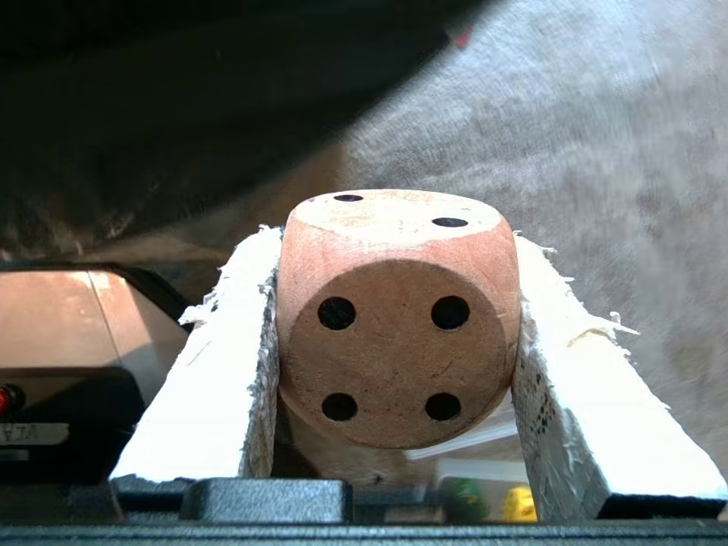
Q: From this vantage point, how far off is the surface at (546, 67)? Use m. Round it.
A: 0.71 m.
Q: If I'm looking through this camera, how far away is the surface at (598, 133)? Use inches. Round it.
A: 28 in.
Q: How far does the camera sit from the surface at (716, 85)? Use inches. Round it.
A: 28 in.
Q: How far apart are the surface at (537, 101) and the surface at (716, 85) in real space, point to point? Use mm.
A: 261 mm.
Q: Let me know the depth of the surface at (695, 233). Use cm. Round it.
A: 71 cm.
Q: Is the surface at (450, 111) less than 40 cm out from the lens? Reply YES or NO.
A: NO.
